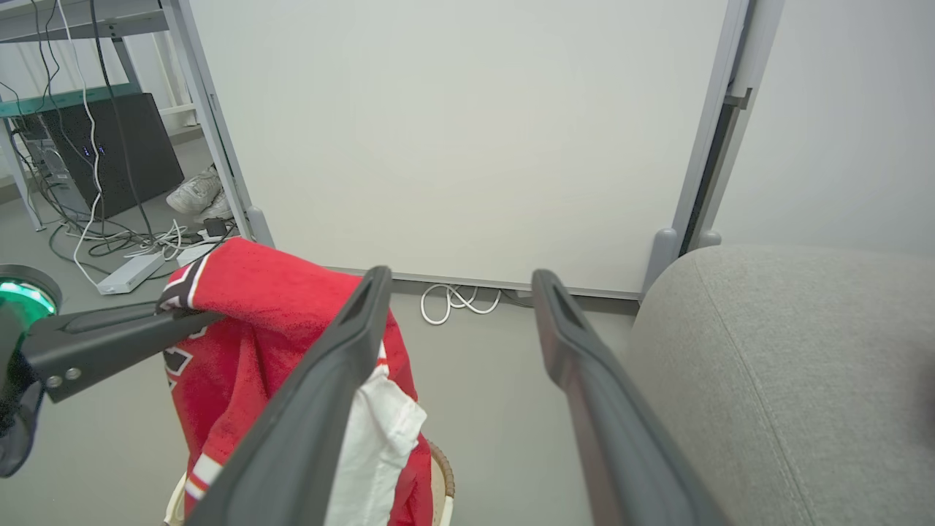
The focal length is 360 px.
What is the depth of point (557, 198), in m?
0.718
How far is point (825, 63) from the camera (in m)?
0.510
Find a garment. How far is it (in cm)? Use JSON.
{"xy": [280, 296], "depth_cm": 16.1}
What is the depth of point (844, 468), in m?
0.197
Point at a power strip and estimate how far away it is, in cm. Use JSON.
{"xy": [137, 269], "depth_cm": 107.5}
